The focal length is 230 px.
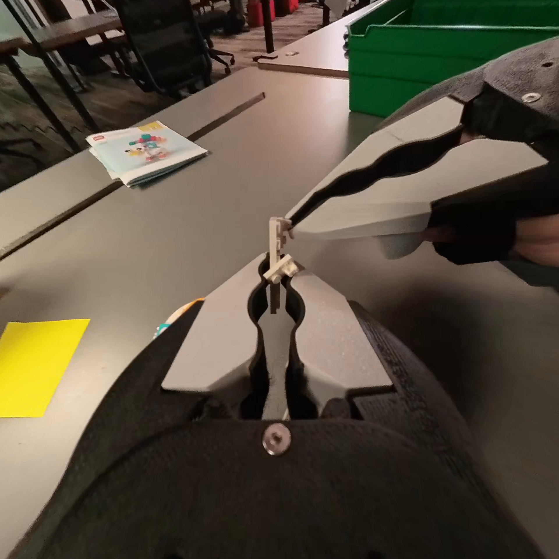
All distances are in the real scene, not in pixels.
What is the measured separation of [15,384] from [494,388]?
0.348 metres

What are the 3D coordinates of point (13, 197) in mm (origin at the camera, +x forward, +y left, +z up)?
(352, 399, 123)

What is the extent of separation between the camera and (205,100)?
491 mm

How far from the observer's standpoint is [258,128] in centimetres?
39.4

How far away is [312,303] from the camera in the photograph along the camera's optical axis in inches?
3.71

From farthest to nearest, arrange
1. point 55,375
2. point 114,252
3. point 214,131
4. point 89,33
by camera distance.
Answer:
point 89,33, point 214,131, point 114,252, point 55,375

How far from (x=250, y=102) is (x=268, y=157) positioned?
0.214 metres

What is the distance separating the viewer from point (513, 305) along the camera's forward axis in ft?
0.580

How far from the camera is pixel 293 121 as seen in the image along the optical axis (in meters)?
0.394

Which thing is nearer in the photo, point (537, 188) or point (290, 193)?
point (537, 188)

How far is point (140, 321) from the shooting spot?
0.207m

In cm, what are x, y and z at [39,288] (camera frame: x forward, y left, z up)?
(24.2, 24.8, -0.9)

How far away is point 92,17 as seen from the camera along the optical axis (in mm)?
1731

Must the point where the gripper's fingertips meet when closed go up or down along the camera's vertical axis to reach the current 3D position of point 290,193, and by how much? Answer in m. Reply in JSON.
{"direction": "up", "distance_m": 0.089}

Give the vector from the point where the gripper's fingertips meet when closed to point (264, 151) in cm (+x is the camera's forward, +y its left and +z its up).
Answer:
(19.7, 2.3, 17.5)

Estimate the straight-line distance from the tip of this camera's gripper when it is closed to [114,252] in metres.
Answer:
0.214

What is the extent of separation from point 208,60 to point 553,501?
2.356 metres

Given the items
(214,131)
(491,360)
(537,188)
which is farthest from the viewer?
(214,131)

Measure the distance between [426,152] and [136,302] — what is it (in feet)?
0.805

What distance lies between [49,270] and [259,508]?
331 mm

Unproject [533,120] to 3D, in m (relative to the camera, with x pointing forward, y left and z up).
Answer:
(0.096, -0.104, 0.065)

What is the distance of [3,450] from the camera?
160mm

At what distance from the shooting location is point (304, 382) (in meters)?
0.072

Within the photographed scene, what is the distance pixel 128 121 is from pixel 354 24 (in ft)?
9.262

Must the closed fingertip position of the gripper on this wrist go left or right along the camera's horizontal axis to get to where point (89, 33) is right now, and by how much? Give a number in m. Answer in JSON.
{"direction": "left", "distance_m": 1.150}

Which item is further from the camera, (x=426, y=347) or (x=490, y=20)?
(x=490, y=20)

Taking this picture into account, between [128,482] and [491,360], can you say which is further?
[491,360]
